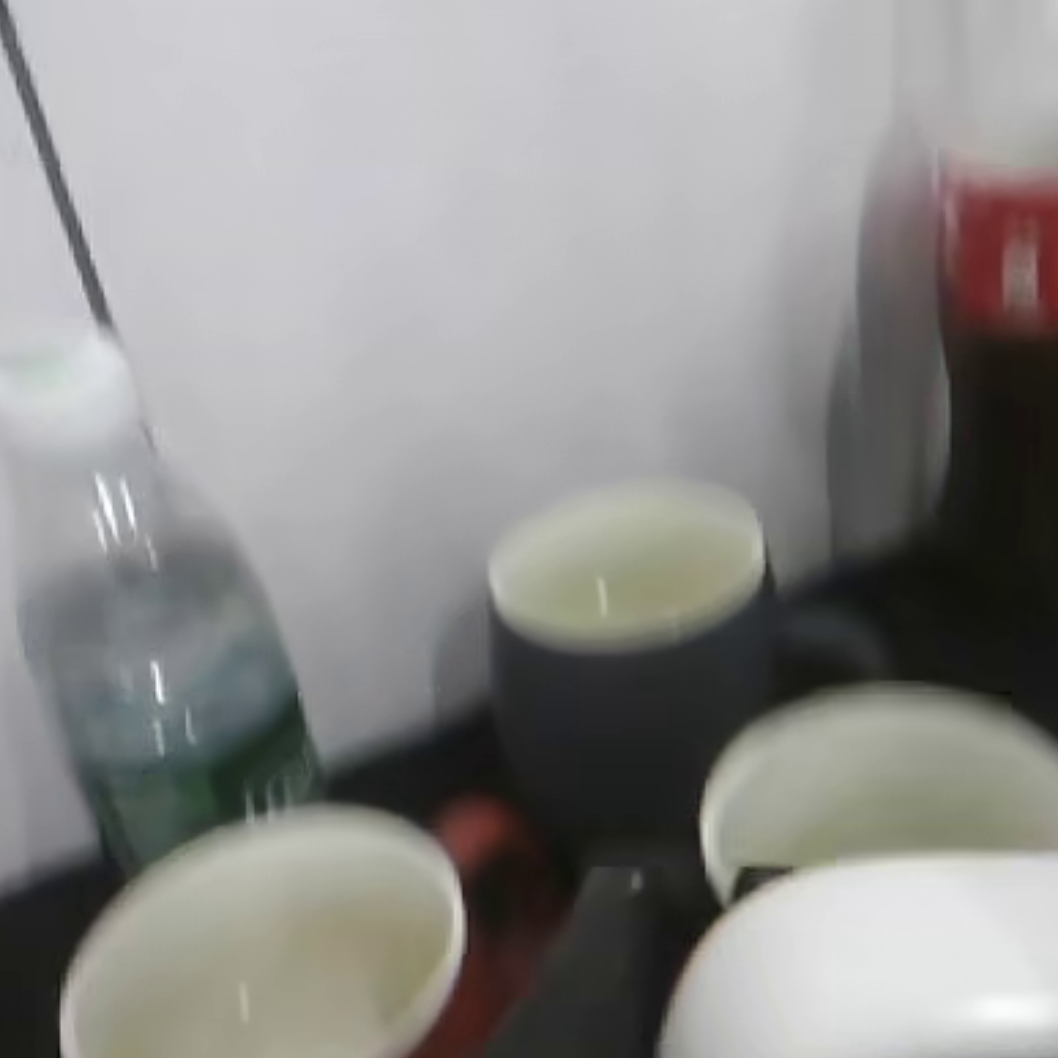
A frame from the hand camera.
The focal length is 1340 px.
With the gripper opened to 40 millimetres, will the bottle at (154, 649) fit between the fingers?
no
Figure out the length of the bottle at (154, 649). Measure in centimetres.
11.7
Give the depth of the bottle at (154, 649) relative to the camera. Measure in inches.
12.1
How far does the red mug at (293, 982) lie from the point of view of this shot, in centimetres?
29.7
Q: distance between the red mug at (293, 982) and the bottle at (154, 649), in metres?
0.081
